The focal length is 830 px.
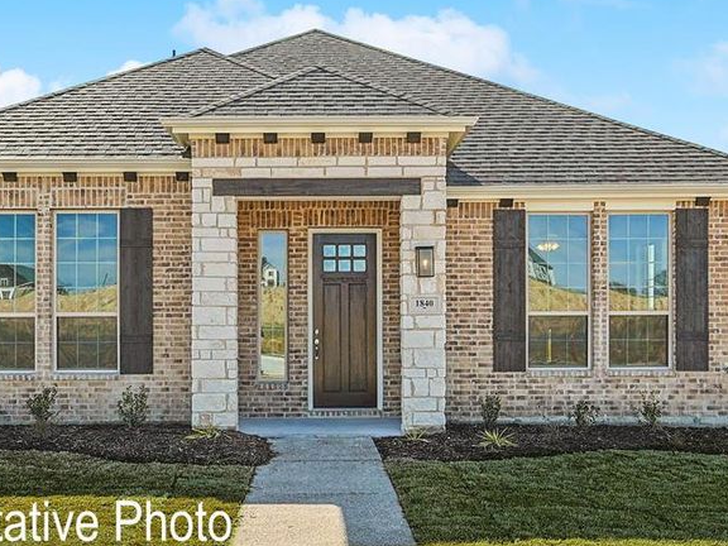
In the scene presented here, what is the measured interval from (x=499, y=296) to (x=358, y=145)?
2694 mm

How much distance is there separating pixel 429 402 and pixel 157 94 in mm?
5944

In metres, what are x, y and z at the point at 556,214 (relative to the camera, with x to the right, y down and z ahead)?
(2.44, -0.75, 10.65)

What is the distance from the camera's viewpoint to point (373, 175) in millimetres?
9395

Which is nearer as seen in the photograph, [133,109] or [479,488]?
[479,488]

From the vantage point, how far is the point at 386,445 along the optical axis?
9037mm

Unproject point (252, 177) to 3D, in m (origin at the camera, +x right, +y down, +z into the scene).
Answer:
(-1.26, -1.08, 9.32)

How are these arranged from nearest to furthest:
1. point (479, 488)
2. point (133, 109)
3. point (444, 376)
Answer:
point (479, 488)
point (444, 376)
point (133, 109)

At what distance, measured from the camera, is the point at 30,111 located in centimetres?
1114

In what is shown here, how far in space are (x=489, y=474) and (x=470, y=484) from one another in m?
0.44

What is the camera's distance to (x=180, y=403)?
10.2 m

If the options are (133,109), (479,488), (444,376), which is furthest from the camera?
(133,109)

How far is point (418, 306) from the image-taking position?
30.9ft

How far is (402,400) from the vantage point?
9529 mm

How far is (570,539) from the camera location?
19.7ft

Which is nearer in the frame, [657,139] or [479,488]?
[479,488]

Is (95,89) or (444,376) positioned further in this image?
(95,89)

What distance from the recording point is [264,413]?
1073cm

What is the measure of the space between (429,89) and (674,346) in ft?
17.2

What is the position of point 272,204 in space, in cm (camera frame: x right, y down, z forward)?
(-119, -89, 1072)

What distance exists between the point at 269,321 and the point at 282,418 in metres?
1.24

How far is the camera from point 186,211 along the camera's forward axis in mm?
10212

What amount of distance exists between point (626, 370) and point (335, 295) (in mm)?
3772
